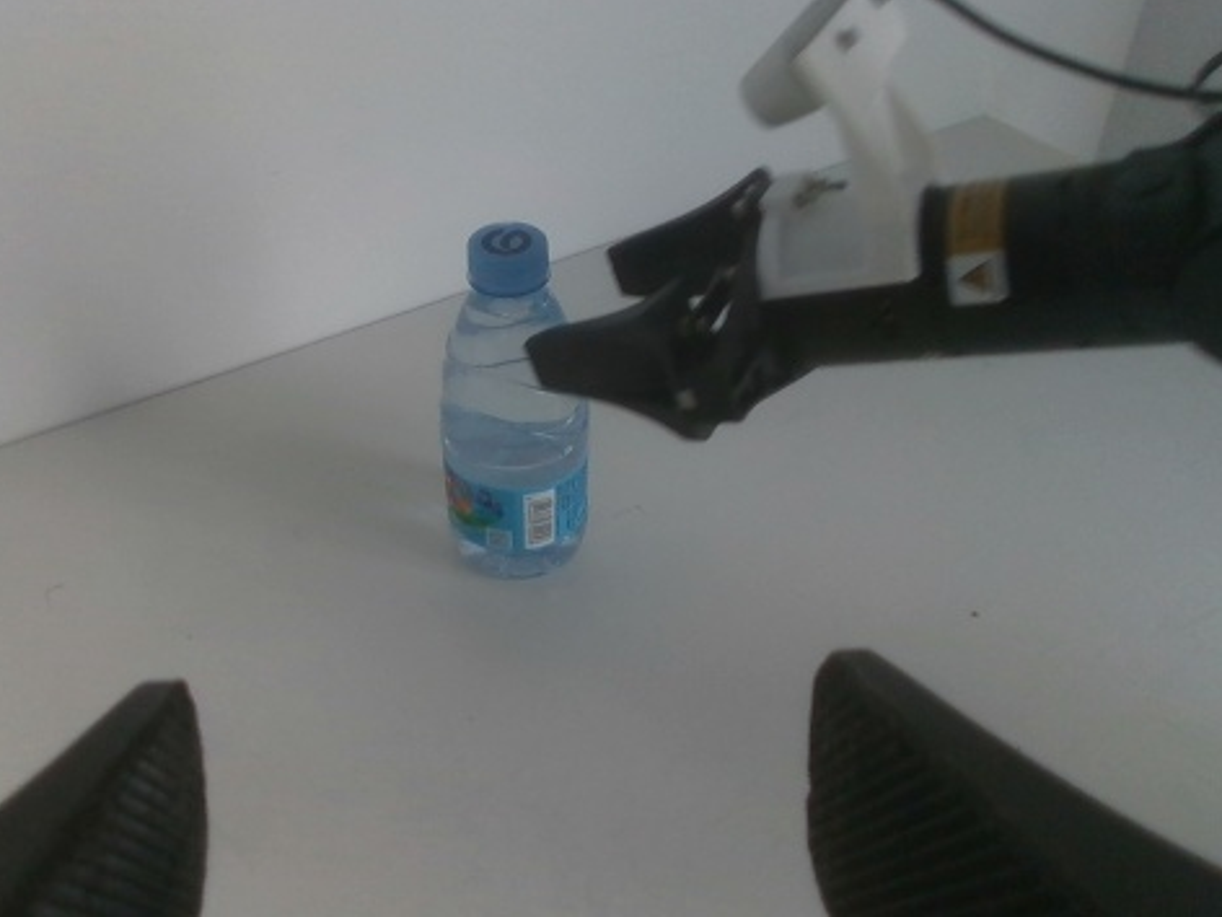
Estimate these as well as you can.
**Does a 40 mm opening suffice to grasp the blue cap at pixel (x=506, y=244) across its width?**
Yes.

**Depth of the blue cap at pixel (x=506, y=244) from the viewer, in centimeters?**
45.5 cm or so.

